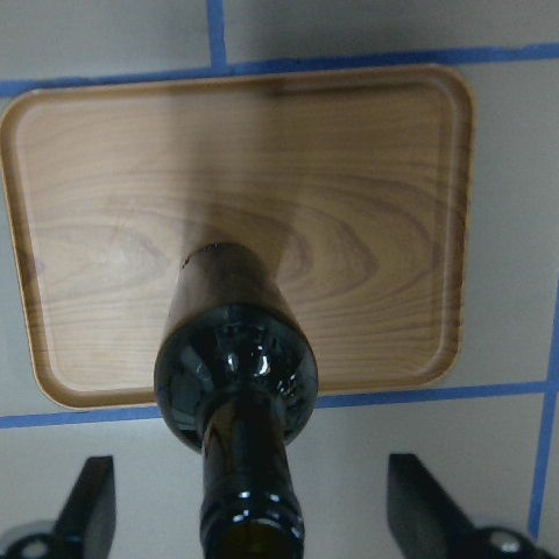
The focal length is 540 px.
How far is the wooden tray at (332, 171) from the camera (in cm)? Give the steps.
Actual span ≈ 31.2 cm
Opposite edges: (15, 252), (464, 224)
Span in pixels = √((464 - 15)² + (252 - 224)²) = 450 px
Distance from the camera = focal length × actual span / span in pixels = 540 × 31.2 / 450 = 37.4 cm
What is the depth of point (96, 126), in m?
0.352
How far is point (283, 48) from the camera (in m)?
0.342
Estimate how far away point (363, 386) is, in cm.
40.7
